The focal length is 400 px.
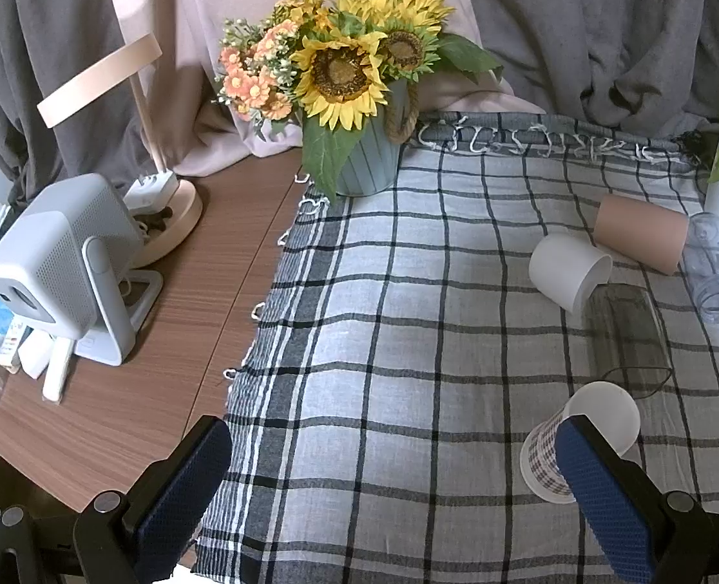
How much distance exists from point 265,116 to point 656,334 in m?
0.444

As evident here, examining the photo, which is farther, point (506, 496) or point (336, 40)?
point (336, 40)

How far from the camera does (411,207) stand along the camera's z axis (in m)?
0.490

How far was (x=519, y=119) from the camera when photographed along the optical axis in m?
0.526

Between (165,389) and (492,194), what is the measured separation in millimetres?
457

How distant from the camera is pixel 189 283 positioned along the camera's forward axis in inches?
18.72

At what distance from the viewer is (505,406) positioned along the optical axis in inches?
12.06

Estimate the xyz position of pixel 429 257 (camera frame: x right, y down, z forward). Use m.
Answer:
(0.076, -0.038, 0.429)

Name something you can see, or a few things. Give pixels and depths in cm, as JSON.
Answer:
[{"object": "plaid cup", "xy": [544, 461], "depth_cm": 23.1}, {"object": "wooden table", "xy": [192, 320], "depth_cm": 43.4}, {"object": "lamp", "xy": [104, 80], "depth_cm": 33.7}]

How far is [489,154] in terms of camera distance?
54.2 centimetres

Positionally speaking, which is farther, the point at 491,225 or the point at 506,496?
the point at 491,225

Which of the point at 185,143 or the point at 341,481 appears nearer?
the point at 341,481

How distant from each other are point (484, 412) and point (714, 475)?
0.763 ft

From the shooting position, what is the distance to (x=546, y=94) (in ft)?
1.730

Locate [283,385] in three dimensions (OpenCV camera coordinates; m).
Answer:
(-0.071, 0.085, 0.355)

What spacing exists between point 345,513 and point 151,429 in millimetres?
219

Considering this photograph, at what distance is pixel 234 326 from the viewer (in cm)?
41.7

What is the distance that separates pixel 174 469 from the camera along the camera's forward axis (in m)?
0.077
